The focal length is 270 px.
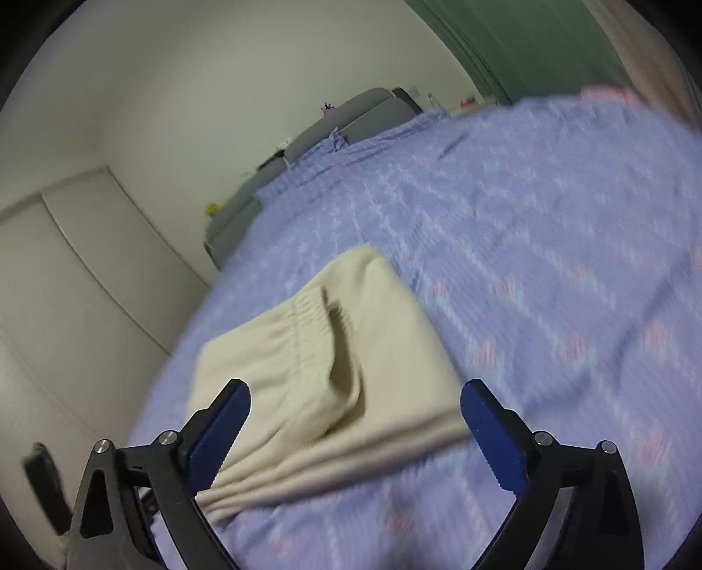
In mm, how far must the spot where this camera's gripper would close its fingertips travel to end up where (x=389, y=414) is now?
71

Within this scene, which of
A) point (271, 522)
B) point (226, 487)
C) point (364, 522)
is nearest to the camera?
point (364, 522)

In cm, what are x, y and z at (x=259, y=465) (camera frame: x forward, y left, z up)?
(20.0, 8.4, -14.8)

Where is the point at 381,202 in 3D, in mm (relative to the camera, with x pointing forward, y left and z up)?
(542, -60, 206)

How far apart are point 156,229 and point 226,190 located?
88.6cm

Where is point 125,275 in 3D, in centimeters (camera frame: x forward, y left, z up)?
(154.0, 177.2, 19.2)

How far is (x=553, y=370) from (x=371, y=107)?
1873 mm

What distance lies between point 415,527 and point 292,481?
3.91 inches

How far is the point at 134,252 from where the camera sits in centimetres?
170.9

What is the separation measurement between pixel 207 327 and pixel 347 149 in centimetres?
118.1

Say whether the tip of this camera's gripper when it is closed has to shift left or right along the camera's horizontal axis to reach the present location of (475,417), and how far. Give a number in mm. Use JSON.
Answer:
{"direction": "right", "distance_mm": 45}

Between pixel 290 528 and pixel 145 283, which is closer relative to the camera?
pixel 290 528

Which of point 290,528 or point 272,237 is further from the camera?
point 272,237

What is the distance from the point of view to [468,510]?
0.106 metres

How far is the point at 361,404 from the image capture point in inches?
7.95

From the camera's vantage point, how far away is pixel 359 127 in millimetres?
1471

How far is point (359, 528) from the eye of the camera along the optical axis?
0.131 metres

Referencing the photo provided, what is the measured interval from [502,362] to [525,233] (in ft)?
0.442

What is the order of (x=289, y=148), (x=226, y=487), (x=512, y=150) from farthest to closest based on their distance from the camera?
(x=289, y=148) > (x=512, y=150) > (x=226, y=487)

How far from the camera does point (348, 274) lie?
0.332 metres

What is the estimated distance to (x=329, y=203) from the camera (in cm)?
86.7

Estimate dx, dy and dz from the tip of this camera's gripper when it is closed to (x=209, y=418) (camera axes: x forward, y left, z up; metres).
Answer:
(-0.055, 0.049, -0.003)

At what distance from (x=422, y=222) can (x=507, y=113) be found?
52.9 centimetres

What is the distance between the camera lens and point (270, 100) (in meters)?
1.597

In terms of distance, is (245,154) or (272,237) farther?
(245,154)

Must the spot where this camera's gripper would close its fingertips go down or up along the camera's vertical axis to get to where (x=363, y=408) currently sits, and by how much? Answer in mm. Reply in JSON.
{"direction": "down", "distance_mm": 47}

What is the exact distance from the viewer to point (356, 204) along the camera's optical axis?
2.125 ft
